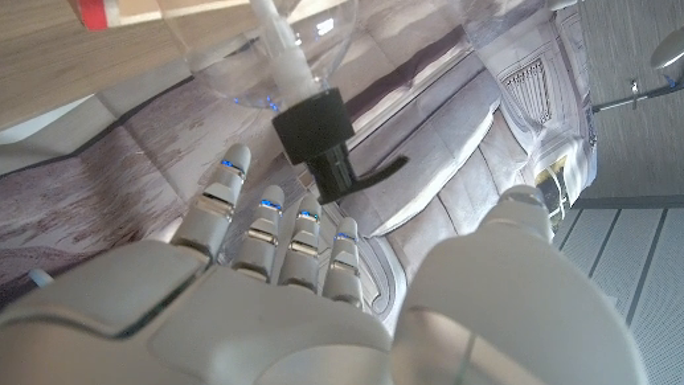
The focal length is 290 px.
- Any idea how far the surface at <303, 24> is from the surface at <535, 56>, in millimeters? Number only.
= 1008
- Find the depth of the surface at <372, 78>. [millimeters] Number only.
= 584
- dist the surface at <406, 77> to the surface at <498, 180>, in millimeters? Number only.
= 332
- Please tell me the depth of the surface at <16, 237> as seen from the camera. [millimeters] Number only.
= 311
